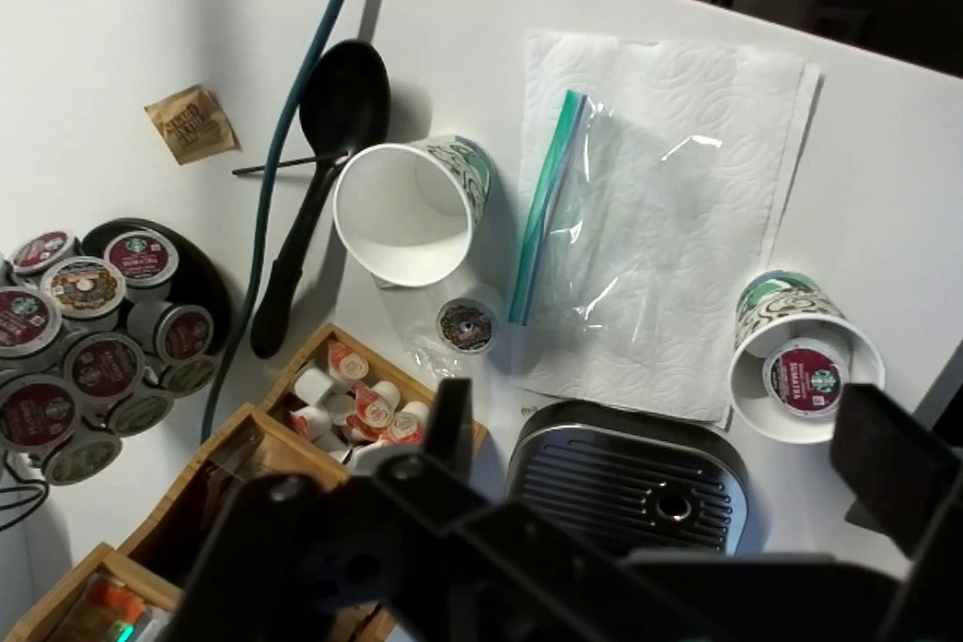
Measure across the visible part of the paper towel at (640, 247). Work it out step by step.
True size ≈ 28.2 cm
Edges: (616, 404), (673, 40)
Size in pixels = sqrt((673 - 616)^2 + (404 - 40)^2) = 368 px
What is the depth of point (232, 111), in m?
0.526
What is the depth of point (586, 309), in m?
0.536
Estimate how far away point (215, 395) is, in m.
0.639
